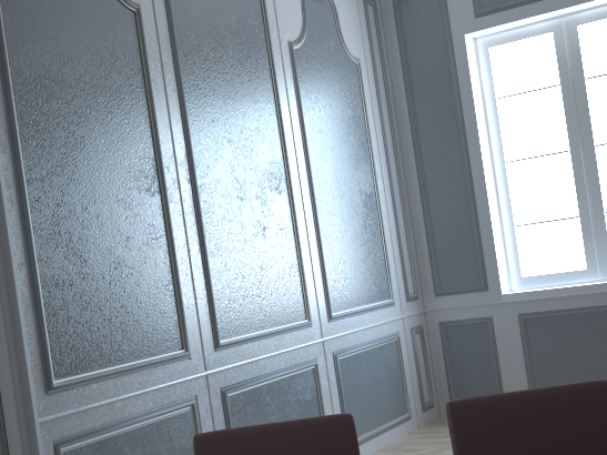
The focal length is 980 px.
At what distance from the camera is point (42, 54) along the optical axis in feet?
11.3

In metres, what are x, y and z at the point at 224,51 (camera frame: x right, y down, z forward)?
(-0.36, -0.80, 4.50)

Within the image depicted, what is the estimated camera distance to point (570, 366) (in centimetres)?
566

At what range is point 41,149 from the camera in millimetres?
3370

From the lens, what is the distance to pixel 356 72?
5.71 m

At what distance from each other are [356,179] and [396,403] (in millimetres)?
1282

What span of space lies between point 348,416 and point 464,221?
134 inches

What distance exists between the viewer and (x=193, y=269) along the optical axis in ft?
13.3

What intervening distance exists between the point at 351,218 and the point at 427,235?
33.0 inches

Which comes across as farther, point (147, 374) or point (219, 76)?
point (219, 76)

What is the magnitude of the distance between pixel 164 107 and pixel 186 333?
93 cm

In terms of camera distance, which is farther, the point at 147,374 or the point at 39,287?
the point at 147,374

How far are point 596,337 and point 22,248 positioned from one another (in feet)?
11.6

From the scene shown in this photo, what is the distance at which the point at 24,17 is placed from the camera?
3398mm

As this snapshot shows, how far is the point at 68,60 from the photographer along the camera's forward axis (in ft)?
11.7

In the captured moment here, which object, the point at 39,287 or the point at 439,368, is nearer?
the point at 39,287

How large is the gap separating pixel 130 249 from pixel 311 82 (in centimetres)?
185

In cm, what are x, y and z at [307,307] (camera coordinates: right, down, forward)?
(2, 39, 481)

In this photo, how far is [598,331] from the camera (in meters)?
5.58

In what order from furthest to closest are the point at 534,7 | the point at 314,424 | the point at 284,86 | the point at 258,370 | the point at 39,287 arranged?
the point at 534,7 → the point at 284,86 → the point at 258,370 → the point at 39,287 → the point at 314,424

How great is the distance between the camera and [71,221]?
345cm

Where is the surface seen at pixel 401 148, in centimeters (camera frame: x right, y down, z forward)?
(60, -49, 612)

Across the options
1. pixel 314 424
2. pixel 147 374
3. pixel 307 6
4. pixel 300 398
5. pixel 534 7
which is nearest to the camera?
pixel 314 424
